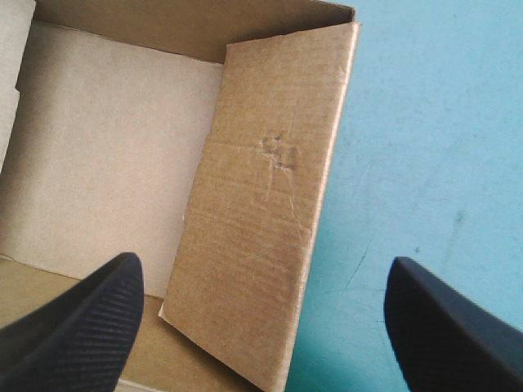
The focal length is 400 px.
I need to line up with the box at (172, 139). How far sideways? Roughly is fine.
In the left-right direction, the box is displaced from the claw by 7 cm to the left.
Tell me whether the jaws would still fall short of the box once pushed 44 cm along their axis.
No.
